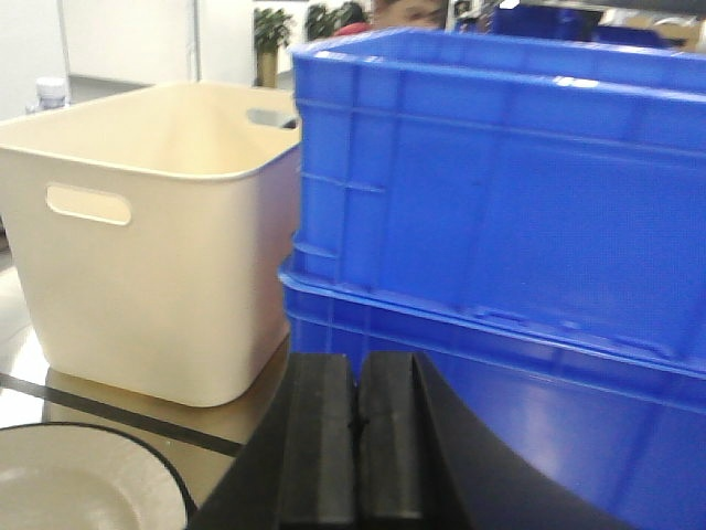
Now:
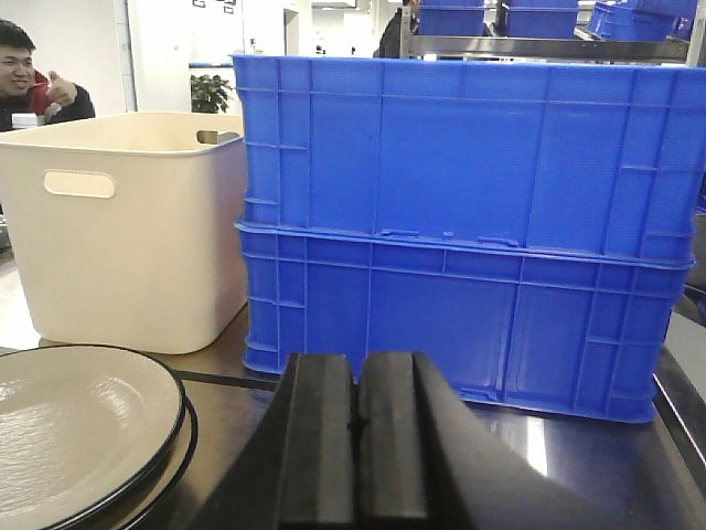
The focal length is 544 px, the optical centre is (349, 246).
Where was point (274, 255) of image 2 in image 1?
[326, 320]
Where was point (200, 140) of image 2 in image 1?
[253, 121]
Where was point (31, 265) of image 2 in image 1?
[35, 287]
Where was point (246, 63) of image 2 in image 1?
[311, 68]
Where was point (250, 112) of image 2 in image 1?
[312, 133]
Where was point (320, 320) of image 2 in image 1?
hidden
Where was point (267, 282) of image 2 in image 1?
[314, 349]
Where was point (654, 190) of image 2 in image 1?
out of view
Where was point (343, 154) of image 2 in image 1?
[434, 203]
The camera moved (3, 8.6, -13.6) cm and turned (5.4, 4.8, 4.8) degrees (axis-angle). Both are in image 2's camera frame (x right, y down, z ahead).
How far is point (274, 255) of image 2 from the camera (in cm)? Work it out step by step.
Match in image 1: (326, 320)
Lens distortion: small
With the camera's turn undone = (326, 320) rotated by (-5.4, -4.8, -4.8) degrees = (288, 377)
Disparity in y = 377 − 255 = 122 px
Pixels from centre = 377 − 246 = 131 px
Depth = (focal length × move down − pixels from centre × move ahead) ÷ disparity = (544 × 8.6 − 131 × (-13.6)) ÷ 122 = (4678.4 − (-1781.6)) ÷ 122 = 6460 ÷ 122 = 53.0 cm
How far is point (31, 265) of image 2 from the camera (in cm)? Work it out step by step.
Match in image 1: (35, 287)
Lens distortion: small
With the camera's turn undone = (35, 287) rotated by (-5.4, -4.8, -4.8) degrees = (-27, 373)
Disparity in y = 373 − 265 = 108 px
Pixels from centre = 373 − 246 = 127 px
Depth = (focal length × move down − pixels from centre × move ahead) ÷ disparity = (544 × 8.6 − 127 × (-13.6)) ÷ 108 = (4678.4 − (-1727.2)) ÷ 108 = 6405.6 ÷ 108 = 59.3 cm
